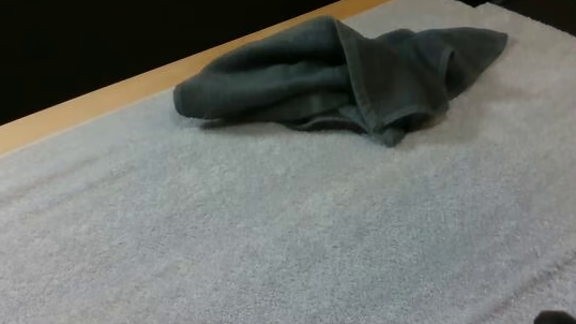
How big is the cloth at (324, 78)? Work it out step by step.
Actual size ≈ 26.8 cm
Edges: (204, 69), (464, 89)
Size in pixels = √((464 − 204)² + (89 − 69)²) = 261 px
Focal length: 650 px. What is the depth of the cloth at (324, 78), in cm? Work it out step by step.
Distance = focal length × actual size ÷ size in pixels = 650 × 26.8 ÷ 261 = 66.7 cm
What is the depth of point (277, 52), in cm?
65.4
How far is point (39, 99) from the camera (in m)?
0.78
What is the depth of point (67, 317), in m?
0.47
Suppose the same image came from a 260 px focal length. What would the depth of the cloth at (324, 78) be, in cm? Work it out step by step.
Distance = focal length × actual size ÷ size in pixels = 260 × 26.8 ÷ 261 = 26.7 cm
